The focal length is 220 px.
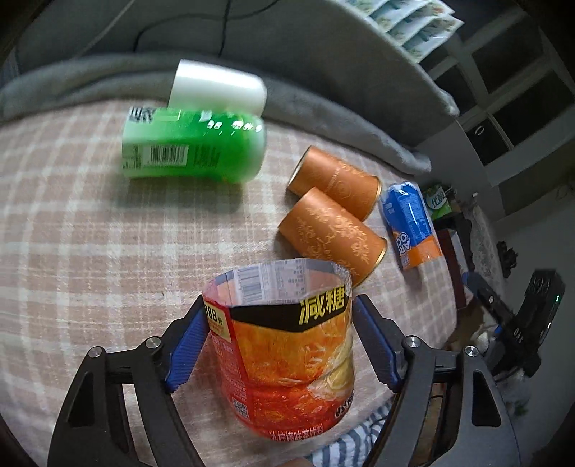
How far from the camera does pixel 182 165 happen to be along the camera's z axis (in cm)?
15.3

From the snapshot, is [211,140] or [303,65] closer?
[211,140]

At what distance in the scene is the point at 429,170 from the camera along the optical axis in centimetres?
42.3

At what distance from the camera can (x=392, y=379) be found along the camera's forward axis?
0.198ft

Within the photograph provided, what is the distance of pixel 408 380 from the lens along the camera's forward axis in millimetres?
53

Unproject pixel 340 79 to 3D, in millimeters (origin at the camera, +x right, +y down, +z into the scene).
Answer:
(86, -242, 264)

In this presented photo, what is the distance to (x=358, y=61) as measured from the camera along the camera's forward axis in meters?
0.23

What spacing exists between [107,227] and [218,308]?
13.1cm

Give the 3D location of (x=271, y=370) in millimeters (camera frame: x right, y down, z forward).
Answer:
(-5, 52, 77)

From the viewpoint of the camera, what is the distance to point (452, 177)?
24.08 inches

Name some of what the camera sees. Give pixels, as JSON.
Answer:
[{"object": "plaid cloth", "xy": [90, 234]}]

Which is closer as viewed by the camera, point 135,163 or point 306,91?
point 135,163

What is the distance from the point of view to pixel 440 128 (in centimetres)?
37.4

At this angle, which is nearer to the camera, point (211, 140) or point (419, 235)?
point (211, 140)

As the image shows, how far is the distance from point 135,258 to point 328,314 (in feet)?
0.48

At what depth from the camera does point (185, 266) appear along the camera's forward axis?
0.537 feet

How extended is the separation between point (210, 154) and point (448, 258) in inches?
32.48

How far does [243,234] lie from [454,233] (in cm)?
91.5
